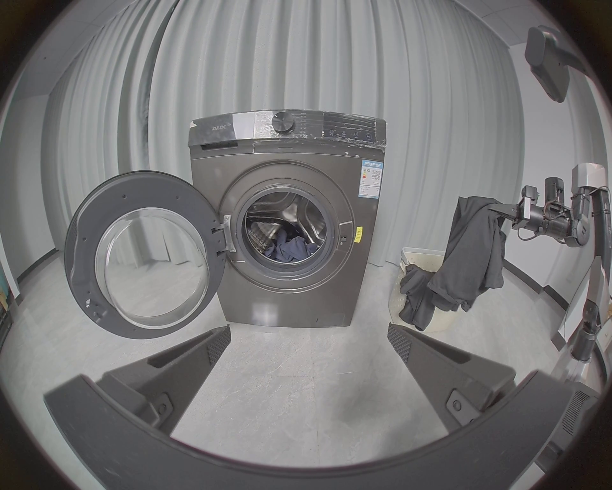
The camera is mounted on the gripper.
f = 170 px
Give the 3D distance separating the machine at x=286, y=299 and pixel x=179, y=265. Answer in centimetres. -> 103.3 cm
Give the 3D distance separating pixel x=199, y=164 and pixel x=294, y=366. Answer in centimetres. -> 79.0 cm
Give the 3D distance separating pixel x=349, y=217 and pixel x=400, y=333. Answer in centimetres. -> 45.2 cm
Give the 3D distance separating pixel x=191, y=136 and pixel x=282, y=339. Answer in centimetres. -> 83.4 cm
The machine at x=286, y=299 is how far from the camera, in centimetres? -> 64.1 cm
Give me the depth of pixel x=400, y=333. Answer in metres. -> 0.083 m
